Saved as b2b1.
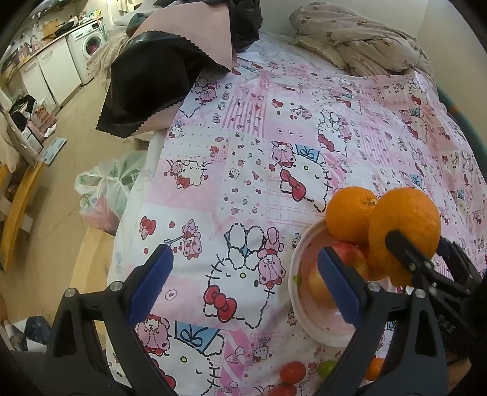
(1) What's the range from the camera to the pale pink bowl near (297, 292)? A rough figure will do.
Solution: 202 millimeters
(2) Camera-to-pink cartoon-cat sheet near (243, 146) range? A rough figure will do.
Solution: 316 millimeters
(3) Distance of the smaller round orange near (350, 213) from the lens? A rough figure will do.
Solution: 199 millimeters
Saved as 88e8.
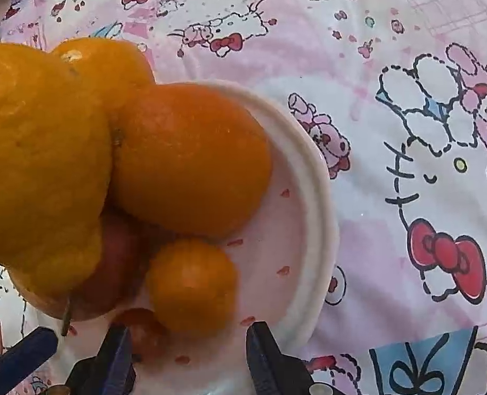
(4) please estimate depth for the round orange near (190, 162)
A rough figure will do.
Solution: 117 millimeters
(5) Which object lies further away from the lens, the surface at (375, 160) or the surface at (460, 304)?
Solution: The surface at (375, 160)
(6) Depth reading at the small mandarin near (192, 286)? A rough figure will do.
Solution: 123 millimeters
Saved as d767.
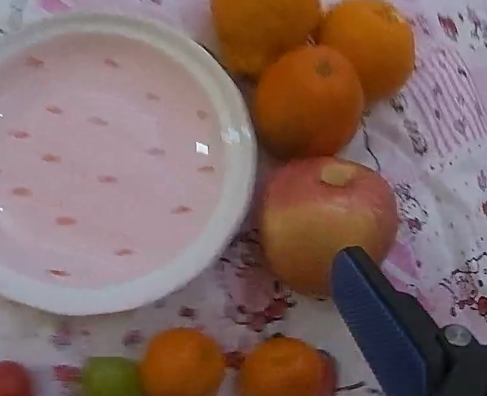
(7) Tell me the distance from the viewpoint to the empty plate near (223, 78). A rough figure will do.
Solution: 255 millimeters
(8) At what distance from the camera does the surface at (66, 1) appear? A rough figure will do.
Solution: 261 millimeters
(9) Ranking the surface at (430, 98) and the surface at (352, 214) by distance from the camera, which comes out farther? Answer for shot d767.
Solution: The surface at (430, 98)
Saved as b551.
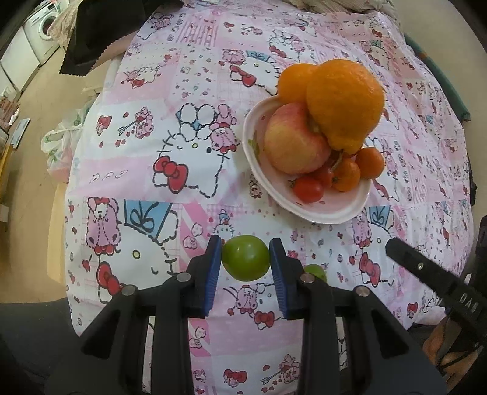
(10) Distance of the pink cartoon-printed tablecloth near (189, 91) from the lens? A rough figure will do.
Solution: 234 millimeters
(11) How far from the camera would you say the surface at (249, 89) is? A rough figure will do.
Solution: 260 millimeters
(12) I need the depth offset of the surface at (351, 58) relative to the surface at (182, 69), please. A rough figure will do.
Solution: 130 millimeters
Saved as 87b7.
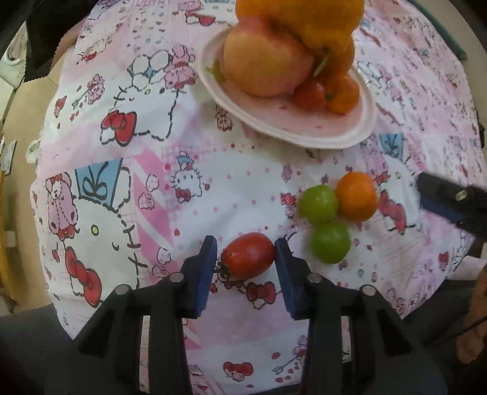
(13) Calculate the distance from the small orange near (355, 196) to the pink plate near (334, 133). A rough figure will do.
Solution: 65 millimeters
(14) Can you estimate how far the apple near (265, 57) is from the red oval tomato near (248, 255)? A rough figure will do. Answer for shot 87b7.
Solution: 137 millimeters
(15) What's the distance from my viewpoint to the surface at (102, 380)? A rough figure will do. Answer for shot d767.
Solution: 186 millimeters
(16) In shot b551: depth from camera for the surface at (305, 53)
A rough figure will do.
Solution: 343 millimeters
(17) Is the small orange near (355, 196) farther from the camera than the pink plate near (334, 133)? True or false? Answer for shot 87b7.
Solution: False
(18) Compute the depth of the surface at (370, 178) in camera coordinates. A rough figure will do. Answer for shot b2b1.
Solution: 330 millimeters
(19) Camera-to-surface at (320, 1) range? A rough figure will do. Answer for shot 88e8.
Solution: 195 millimeters
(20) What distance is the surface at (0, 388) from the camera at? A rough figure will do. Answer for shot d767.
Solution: 165 millimeters
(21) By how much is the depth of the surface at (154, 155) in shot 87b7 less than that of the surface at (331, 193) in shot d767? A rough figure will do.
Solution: 70 millimeters
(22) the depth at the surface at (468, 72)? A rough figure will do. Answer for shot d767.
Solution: 332 millimeters
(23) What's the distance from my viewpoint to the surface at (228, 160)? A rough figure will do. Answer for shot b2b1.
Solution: 300 millimeters
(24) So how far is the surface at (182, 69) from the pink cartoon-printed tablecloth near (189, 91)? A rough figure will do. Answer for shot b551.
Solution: 59 millimeters
